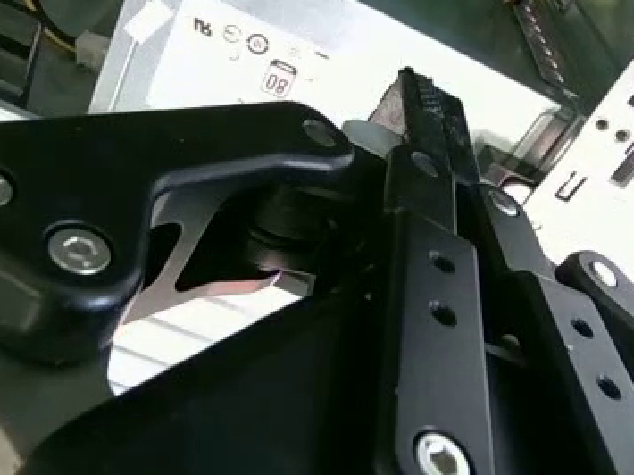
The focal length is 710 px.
is the camera less than 40 cm away from the point at (277, 33)
Return a boolean.
true
Which is nearer to us in this shot, the point at (356, 363) or the point at (349, 238)?
point at (356, 363)
how far away is the point at (322, 215) from the camera in this shot
Use centimeters. Digits only.
11.2
The point at (611, 13) is how far from the camera (centimeters)? Digits only.
24.8
At what distance from the camera does the point at (116, 70) appear (centimeters)? Digits only.
22.1
Need depth of the point at (452, 283) from the camera. Use centimeters. Digits only.
9.0
I need the actual distance from the point at (356, 363) to the point at (116, 70), not the on-screen one. Use centimeters. Digits only.
16.8
